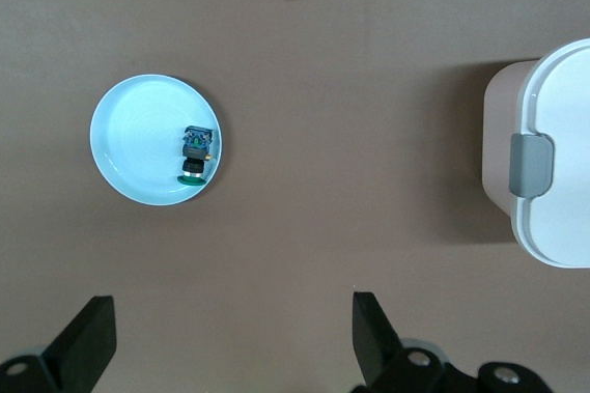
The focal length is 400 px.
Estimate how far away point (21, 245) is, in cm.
61.6
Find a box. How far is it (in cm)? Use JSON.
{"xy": [558, 170], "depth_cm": 39.5}
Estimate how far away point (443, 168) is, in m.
0.554
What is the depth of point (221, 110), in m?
0.556
